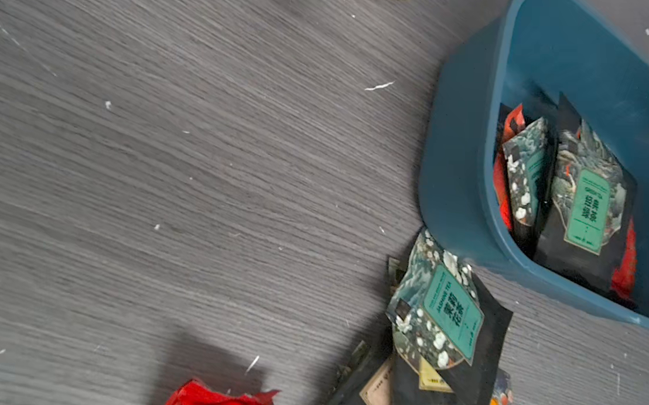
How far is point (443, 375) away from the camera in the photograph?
228 mm

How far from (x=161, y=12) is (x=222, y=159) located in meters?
0.075

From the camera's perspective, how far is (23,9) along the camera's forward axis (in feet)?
0.536

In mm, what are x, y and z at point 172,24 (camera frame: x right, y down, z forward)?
(-78, -84, 196)

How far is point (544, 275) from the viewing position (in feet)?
0.692

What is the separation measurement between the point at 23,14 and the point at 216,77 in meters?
0.088

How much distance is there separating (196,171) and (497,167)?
18.6 centimetres

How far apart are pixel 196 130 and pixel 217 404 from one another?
122mm

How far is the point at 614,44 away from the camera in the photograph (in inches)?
11.03

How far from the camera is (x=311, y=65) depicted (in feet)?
0.771

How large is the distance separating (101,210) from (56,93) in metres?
0.052

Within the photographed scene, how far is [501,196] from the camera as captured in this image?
0.265 meters

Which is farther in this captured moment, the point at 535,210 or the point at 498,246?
the point at 535,210

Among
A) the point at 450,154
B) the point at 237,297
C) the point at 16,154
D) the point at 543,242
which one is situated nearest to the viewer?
the point at 16,154

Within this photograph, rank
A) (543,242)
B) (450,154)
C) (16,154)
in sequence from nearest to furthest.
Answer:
1. (16,154)
2. (450,154)
3. (543,242)

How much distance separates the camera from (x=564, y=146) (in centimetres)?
27.9

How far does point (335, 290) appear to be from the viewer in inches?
8.87

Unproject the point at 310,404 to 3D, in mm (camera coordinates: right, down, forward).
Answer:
(-8, 102, 209)

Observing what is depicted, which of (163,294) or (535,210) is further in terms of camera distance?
(535,210)

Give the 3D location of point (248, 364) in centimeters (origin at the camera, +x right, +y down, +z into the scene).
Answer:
(-3.9, 7.7, 19.4)

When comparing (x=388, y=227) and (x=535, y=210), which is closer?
(x=388, y=227)

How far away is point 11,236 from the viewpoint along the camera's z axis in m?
0.151

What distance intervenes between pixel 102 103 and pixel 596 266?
0.317 metres
